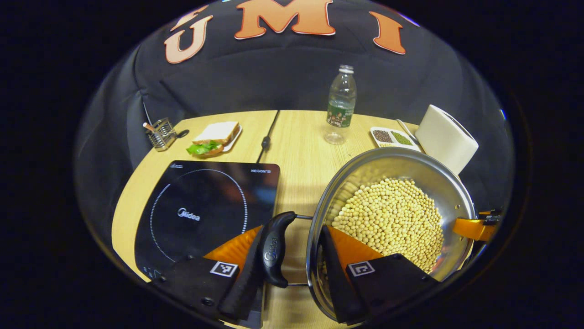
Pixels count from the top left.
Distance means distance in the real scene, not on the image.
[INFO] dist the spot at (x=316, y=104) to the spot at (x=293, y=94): 3.9 inches.
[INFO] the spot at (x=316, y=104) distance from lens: 19.7 inches.
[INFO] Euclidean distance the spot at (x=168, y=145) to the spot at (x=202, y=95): 10.4 inches.
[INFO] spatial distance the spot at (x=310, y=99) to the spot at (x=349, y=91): 9.7 inches.
